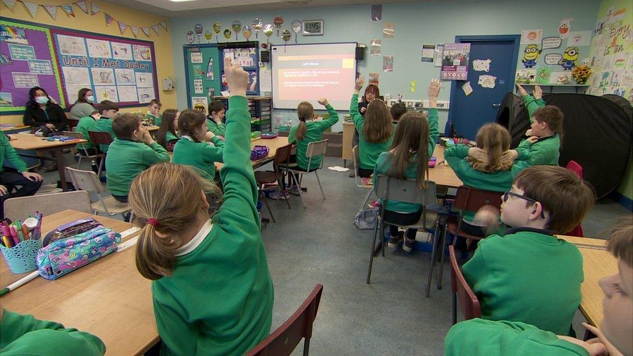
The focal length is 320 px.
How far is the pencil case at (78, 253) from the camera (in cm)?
124.9
